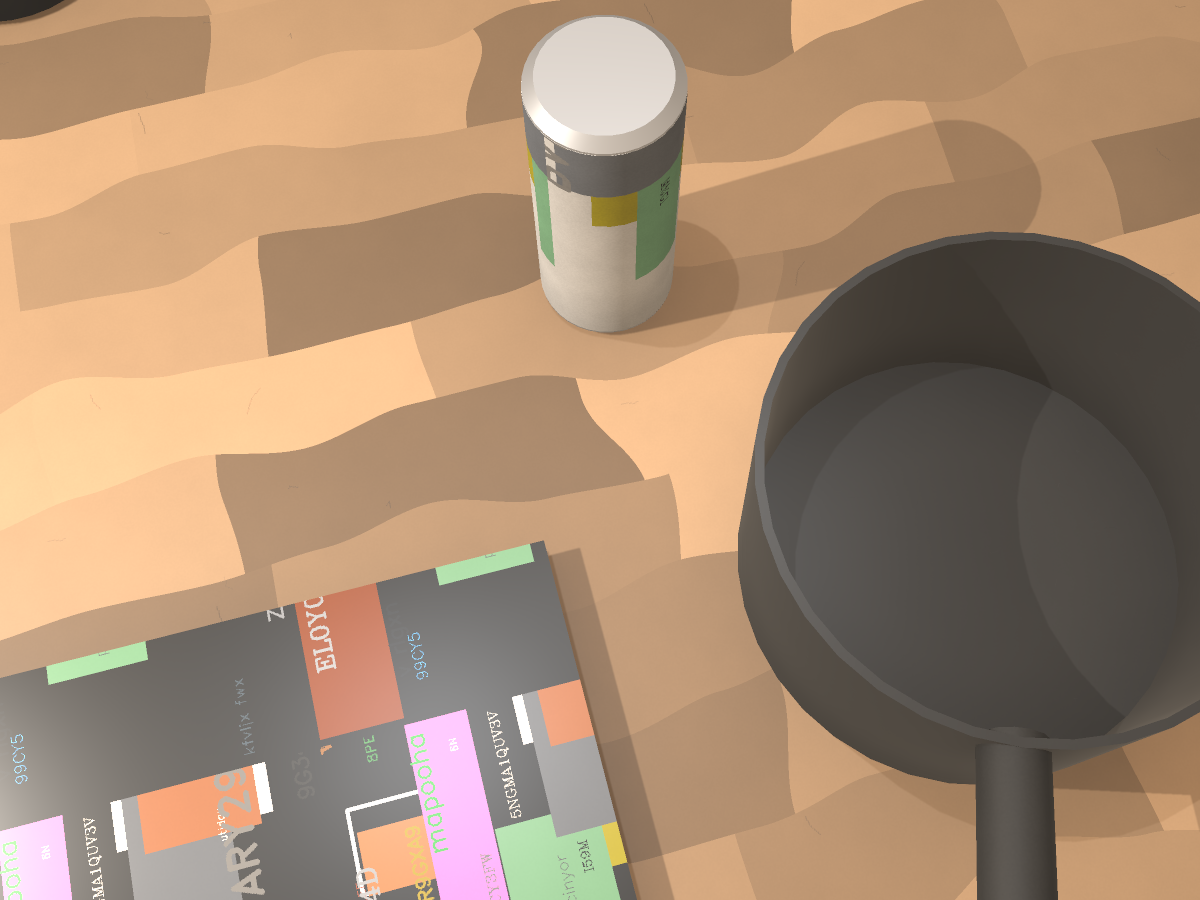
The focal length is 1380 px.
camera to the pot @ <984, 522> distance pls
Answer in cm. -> 51.6
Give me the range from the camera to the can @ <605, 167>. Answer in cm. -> 43.6
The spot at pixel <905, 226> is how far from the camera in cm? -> 56.7
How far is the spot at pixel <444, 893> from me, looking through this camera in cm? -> 46.1
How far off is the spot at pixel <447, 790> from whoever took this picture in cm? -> 47.3
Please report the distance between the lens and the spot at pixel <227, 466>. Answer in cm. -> 53.2
